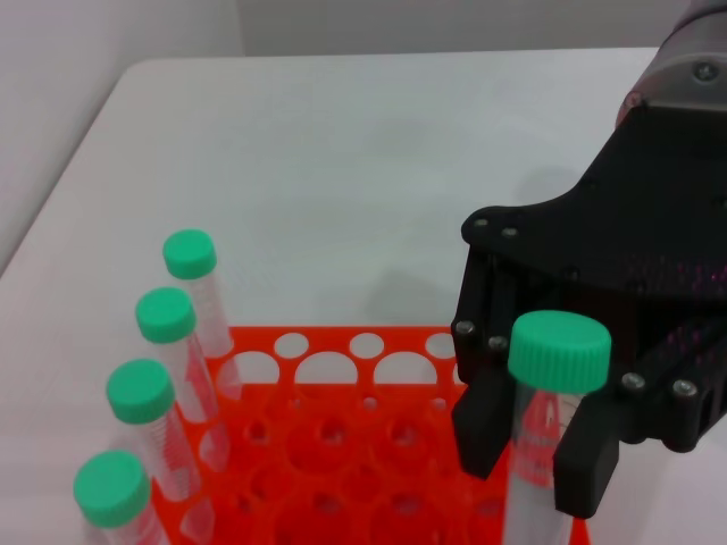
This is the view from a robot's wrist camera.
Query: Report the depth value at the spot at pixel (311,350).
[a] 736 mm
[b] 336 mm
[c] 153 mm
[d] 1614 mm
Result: b
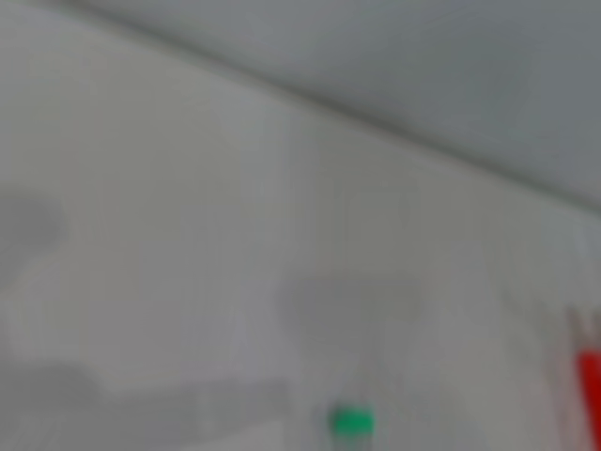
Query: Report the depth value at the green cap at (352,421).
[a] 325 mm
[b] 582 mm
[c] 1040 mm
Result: a
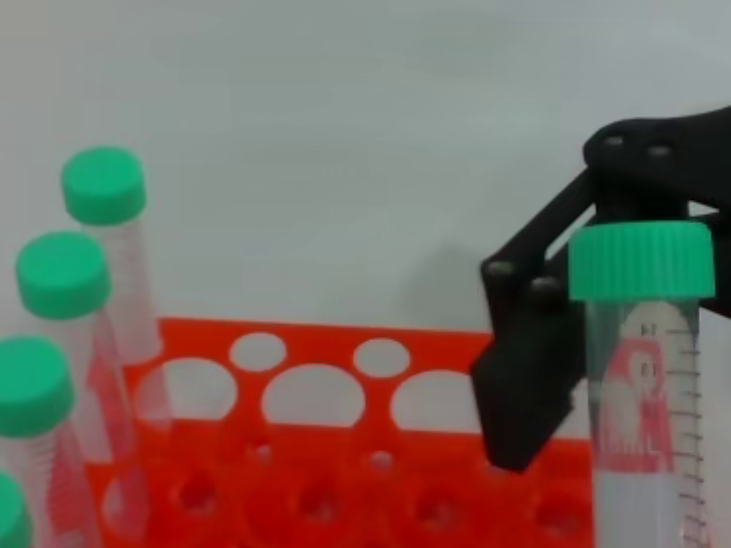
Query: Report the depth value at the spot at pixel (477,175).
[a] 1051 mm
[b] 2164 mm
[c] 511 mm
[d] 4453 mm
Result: c
